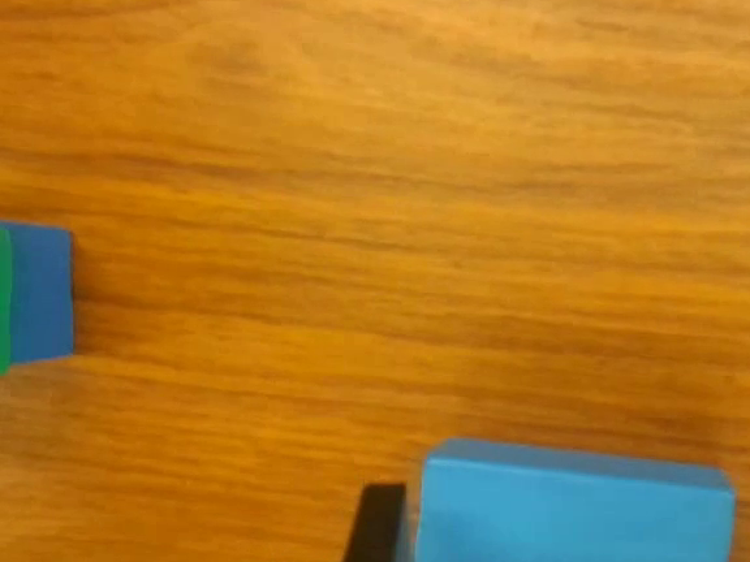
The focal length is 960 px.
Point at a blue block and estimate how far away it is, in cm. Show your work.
Location: (44, 324)
Endpoints: (18, 223), (18, 363)
Span in pixels = 363 - 223 = 140 px
Real span ≈ 3.0 cm
Depth = focal length * real span / span in pixels = 960 * 3.0 / 140 = 20.6 cm
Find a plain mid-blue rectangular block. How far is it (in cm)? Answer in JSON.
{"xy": [565, 532], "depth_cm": 18.2}
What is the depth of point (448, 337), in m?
0.21
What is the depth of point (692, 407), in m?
0.21
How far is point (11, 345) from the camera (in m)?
0.20
